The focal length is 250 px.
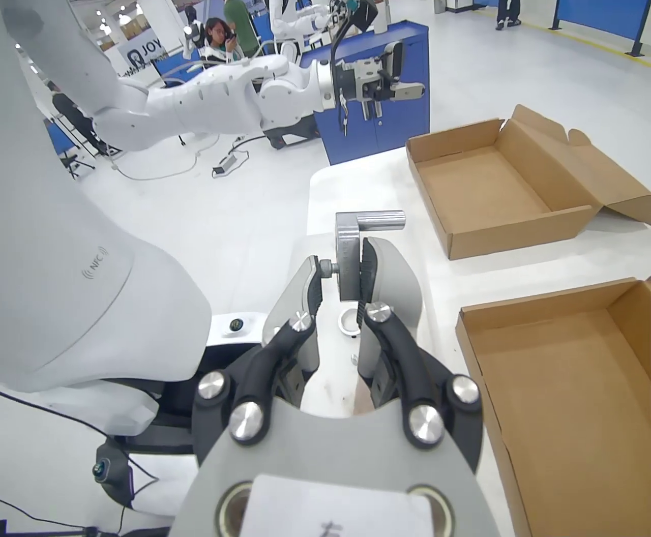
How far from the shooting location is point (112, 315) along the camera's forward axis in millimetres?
261

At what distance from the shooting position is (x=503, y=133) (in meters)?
0.54

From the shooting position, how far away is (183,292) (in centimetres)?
37.3

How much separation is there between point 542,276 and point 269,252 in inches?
53.72

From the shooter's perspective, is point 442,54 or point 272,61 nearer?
point 272,61

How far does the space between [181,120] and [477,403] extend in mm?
572

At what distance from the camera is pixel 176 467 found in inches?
24.83

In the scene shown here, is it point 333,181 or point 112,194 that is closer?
point 333,181

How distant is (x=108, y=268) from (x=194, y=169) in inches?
111.04

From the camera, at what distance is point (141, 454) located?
2.174 ft

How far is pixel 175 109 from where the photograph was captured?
0.42 meters

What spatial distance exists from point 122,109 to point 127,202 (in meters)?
2.82

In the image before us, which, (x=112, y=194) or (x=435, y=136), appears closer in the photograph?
(x=435, y=136)

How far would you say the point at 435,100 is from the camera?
2.42 meters

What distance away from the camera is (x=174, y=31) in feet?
12.73

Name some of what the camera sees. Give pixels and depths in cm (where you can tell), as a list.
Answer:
- short round bar (380, 221)
- grey machined metal bracket (350, 264): 12.9 cm

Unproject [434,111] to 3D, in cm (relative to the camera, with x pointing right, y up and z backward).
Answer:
(96.6, 137.0, -228.8)

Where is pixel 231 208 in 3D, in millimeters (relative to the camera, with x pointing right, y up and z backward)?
(-818, 381, -1946)
